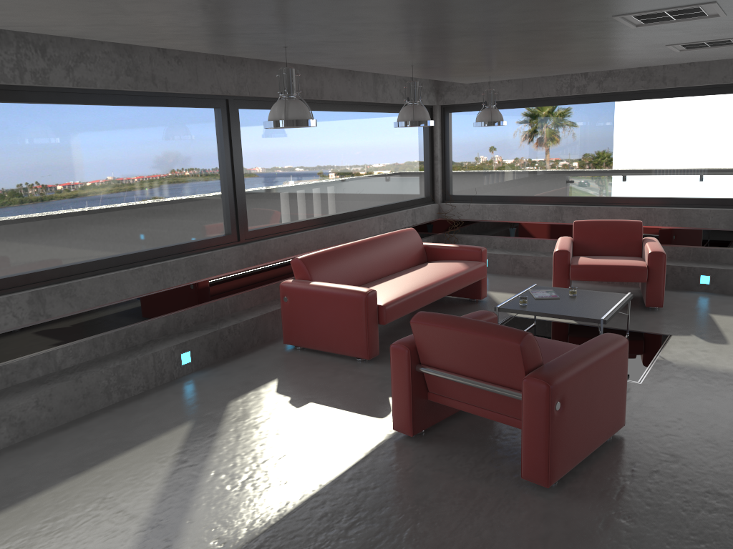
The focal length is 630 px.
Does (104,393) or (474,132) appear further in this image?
(474,132)

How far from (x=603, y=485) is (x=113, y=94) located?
4678mm

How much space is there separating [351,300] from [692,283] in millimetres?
4645

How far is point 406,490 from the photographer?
3.62m

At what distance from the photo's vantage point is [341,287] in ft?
18.8

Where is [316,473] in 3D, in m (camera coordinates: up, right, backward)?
(-1.21, -0.30, -3.84)

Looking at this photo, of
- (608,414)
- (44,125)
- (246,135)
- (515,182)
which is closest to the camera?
(608,414)

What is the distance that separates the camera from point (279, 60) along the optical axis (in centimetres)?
522

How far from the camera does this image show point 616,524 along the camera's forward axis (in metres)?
3.22

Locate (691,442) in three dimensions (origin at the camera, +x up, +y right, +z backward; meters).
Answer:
(-1.07, 2.06, -4.03)

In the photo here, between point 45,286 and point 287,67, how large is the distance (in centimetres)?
250

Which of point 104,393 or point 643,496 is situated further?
point 104,393

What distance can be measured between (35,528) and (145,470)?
70 cm

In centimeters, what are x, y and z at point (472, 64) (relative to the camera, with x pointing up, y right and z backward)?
(202, 102, -611)

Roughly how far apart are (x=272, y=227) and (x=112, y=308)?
2.16 meters

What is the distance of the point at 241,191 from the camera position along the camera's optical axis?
6566 mm

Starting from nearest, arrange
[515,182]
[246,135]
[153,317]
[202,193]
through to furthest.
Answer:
[153,317]
[202,193]
[246,135]
[515,182]

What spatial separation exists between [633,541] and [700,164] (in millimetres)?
6306

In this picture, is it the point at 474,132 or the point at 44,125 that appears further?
the point at 474,132

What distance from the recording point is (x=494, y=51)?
525cm

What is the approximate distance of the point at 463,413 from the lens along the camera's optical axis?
4.59 meters

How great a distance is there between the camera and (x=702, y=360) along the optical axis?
5.44m

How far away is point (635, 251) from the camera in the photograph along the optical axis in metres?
7.62
